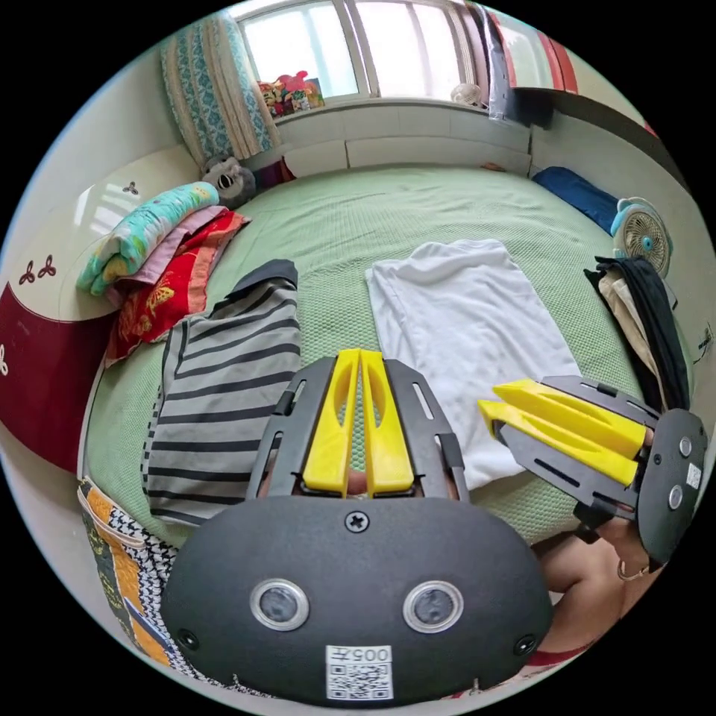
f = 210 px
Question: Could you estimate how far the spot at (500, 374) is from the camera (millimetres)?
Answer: 273 millimetres

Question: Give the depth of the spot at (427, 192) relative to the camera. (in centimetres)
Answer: 68.7 centimetres

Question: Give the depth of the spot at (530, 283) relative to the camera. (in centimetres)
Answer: 32.4 centimetres

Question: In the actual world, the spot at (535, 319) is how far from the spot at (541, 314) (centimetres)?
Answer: 2.6 centimetres

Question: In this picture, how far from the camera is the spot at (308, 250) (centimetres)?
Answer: 49.8 centimetres

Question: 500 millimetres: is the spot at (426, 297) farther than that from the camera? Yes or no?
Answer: no

